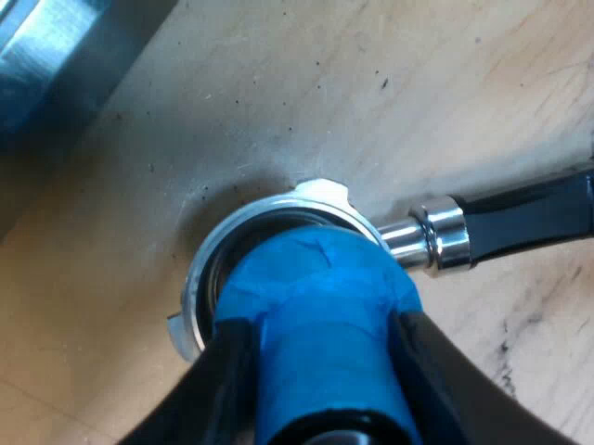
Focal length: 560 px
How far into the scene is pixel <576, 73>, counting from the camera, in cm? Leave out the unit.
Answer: 20.9
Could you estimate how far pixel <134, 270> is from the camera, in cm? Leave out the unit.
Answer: 17.9
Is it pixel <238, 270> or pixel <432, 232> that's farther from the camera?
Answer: pixel <432, 232>
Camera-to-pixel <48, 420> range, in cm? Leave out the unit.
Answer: 17.6
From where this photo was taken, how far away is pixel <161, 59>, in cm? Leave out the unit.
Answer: 17.6
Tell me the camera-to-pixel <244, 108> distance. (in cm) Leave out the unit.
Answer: 18.3
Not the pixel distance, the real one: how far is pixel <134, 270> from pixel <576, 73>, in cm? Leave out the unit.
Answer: 17.2
